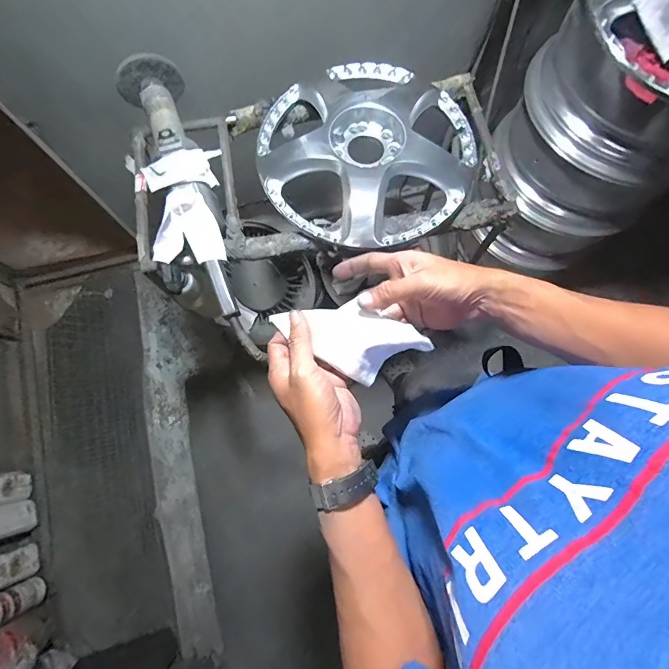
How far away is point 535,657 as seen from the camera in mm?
175

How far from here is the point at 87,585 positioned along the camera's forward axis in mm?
1140

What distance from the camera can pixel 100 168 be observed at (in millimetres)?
996

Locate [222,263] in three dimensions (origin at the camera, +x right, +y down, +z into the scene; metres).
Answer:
(-0.203, -0.128, 0.673)

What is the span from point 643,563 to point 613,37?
2.628 feet

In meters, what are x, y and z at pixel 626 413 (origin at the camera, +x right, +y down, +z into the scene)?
(0.190, 0.052, 0.242)

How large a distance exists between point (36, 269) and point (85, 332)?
0.985 feet

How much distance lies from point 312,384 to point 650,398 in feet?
0.812

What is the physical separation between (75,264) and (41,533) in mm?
942

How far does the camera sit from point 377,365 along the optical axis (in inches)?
16.06

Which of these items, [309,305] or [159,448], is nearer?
[309,305]

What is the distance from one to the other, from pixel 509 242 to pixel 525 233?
69 mm

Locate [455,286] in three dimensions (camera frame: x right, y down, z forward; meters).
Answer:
(0.121, -0.048, 0.372)

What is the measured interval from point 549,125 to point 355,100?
0.463 metres

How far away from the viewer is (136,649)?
1117 millimetres

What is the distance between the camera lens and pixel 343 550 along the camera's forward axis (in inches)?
13.08

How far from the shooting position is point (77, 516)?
1.192 metres

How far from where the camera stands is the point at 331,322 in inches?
15.63

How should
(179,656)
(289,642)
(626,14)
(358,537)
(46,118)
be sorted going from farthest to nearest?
(289,642), (179,656), (46,118), (626,14), (358,537)

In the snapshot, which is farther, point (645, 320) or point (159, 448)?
point (159, 448)

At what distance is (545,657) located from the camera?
0.172m

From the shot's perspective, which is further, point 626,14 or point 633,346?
point 626,14

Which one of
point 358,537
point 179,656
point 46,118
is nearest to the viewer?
point 358,537
